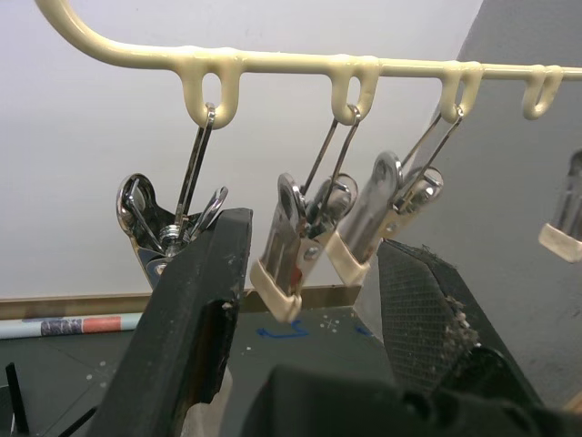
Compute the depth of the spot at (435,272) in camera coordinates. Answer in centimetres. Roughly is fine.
Looks like 8 centimetres.
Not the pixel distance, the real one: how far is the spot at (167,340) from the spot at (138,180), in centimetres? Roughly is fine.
roughly 12 centimetres
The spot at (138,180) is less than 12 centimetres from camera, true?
No.
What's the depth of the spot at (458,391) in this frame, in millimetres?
That's 64 millimetres.
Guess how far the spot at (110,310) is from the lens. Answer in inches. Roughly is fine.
35 inches.
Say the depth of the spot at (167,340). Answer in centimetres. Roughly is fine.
It's about 6 centimetres away.
